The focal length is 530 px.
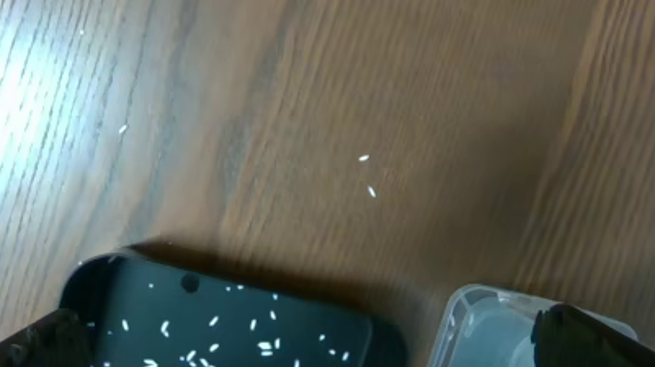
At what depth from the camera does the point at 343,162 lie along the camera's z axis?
32.6 centimetres

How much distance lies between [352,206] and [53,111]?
0.597ft

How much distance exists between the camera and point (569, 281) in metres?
0.368

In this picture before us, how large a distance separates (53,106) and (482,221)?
270 millimetres

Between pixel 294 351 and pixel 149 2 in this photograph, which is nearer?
pixel 149 2

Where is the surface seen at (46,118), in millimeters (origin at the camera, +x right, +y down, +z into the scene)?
(-158, -37, 289)

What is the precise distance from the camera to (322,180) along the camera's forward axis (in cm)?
32.5

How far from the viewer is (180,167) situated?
0.307 m

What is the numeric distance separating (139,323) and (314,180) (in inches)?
5.20

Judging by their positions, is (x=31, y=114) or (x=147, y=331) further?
(x=147, y=331)

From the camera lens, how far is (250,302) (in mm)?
320

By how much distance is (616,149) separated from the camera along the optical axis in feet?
1.197

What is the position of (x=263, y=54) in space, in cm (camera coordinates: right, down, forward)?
(-3.8, -7.6, 30.9)

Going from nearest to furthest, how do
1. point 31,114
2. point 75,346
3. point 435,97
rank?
point 75,346 < point 31,114 < point 435,97

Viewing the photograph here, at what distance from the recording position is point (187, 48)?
0.984 feet

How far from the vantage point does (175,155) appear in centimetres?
30.6

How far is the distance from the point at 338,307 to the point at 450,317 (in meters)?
0.077

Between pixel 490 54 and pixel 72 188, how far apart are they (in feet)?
0.875

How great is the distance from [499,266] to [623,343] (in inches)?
11.30

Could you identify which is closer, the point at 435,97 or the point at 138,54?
the point at 138,54

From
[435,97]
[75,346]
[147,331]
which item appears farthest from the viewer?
[435,97]

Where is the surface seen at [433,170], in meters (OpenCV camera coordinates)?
(0.067, -0.009, 0.339)

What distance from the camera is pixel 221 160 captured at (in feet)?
1.022
